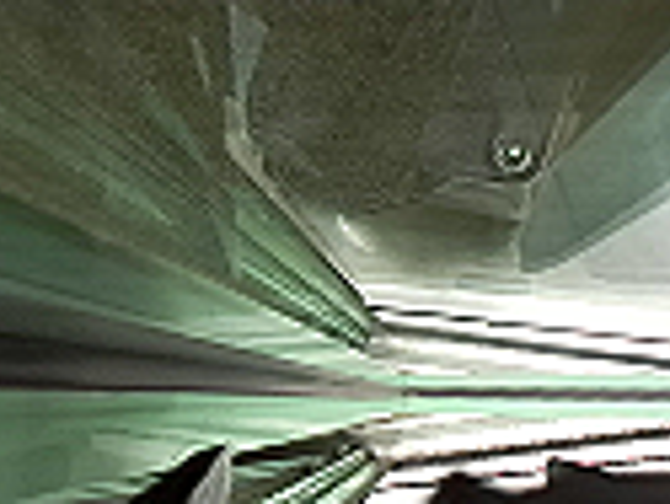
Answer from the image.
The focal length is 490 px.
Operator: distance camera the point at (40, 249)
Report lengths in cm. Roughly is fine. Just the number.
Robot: 16
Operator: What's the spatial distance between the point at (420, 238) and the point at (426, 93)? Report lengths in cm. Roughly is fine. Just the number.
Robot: 29
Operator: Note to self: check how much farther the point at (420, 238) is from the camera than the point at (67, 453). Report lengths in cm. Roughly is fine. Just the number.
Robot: 81
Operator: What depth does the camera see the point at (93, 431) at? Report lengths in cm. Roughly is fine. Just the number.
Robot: 18
